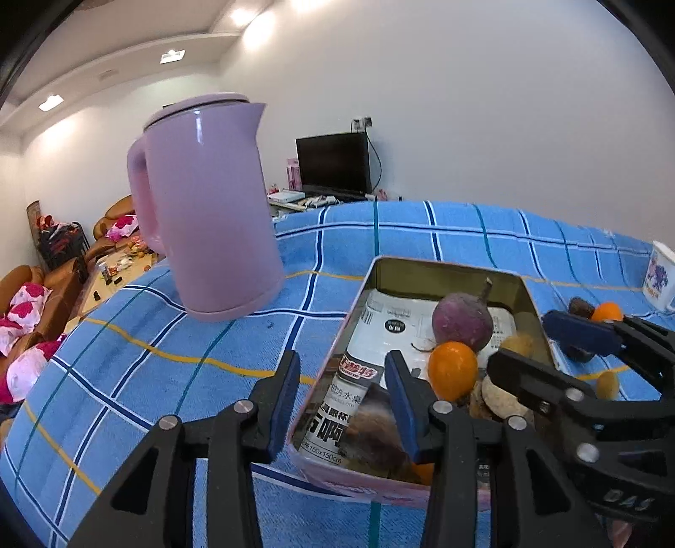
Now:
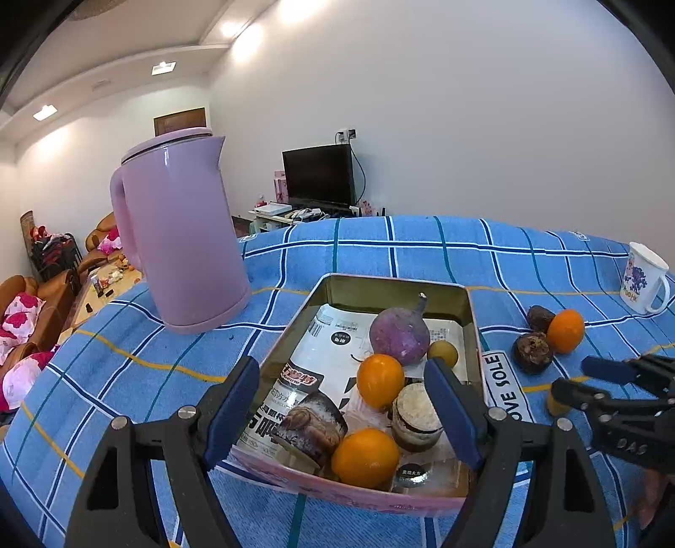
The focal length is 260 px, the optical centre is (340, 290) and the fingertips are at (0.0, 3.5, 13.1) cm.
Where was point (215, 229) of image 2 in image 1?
[250, 205]
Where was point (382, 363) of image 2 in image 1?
[457, 352]
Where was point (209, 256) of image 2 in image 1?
[244, 234]
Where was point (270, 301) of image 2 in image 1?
[309, 286]
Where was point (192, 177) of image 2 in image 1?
[228, 145]
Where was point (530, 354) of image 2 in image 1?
[578, 344]
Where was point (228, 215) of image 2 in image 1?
[264, 191]
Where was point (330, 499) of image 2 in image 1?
[409, 504]
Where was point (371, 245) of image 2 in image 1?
[413, 229]
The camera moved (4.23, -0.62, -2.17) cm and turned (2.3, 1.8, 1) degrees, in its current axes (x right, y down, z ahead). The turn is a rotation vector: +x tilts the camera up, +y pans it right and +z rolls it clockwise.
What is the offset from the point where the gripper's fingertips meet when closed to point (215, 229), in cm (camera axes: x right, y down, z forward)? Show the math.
In image 1: (250, 205)
Lens distortion: too large to triangulate
Depth ≈ 25.9 cm
Right of the camera ≈ -13.8 cm
Down from the camera ≈ -6.8 cm
Offset = (right, down, depth) - fingertips = (-13.8, -6.8, 25.9) - (0.0, 3.5, 13.1) = (-13.8, -10.3, 12.8) cm
Between the fingers? no
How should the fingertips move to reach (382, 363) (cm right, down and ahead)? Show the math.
In image 1: (457, 352)
Lens distortion: too large to triangulate
Depth ≈ 17.7 cm
Right of the camera ≈ 3.0 cm
Down from the camera ≈ 5.2 cm
Offset = (right, down, depth) - fingertips = (3.0, 5.2, 17.7) - (0.0, 3.5, 13.1) = (3.0, 1.7, 4.6) cm
Between the fingers? no
